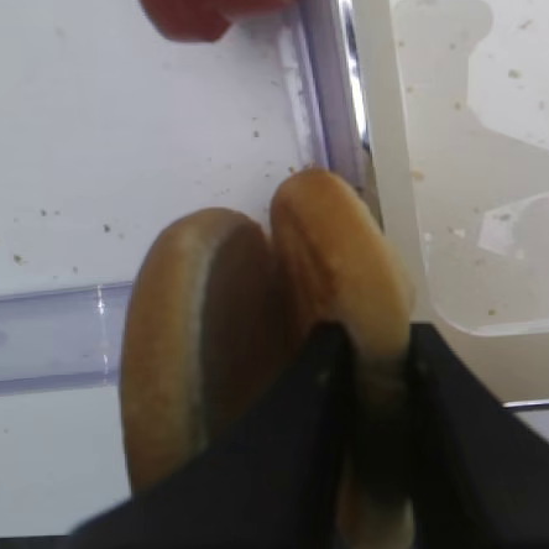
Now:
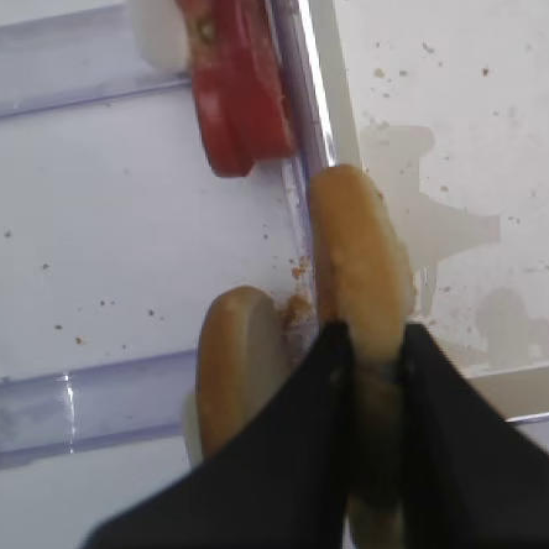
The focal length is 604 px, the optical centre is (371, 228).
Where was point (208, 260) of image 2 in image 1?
[178, 162]
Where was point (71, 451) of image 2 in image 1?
[20, 391]
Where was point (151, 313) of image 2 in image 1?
[107, 229]
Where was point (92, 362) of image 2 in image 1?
[36, 287]
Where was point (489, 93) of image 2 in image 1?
out of view
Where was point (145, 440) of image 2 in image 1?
[108, 384]
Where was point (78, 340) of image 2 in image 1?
[17, 258]
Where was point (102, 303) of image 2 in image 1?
[43, 213]
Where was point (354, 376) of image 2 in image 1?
on the gripper
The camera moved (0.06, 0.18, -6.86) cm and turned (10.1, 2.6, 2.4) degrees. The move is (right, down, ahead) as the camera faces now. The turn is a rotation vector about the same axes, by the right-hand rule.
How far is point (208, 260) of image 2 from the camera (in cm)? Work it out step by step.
In image 1: (178, 162)
Lens distortion: small
Without the rotation = (178, 162) rotated by (-10.1, -2.6, -2.4) degrees = (147, 277)
Disparity in x = 147 - 208 = -61 px
Pixels from centre = 147 - 371 = -224 px
Depth = (focal length * move right - pixels from centre * move ahead) / disparity = (604 * 0.06 - (-224) * (-6.86)) / (-61) = (36.24 - 1536.64) / (-61) = -1500.4 / (-61) = 24.6 cm
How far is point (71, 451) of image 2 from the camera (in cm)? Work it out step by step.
In image 1: (20, 391)
Lens distortion: small
Without the rotation = (20, 391) rotated by (-10.1, -2.6, -2.4) degrees = (-34, 536)
Disparity in x = -34 - 71 = -105 px
Pixels from centre = -34 - 371 = -405 px
Depth = (focal length * move right - pixels from centre * move ahead) / disparity = (604 * 0.06 - (-405) * (-6.86)) / (-105) = (36.24 - 2778.3) / (-105) = -2742.06 / (-105) = 26.1 cm
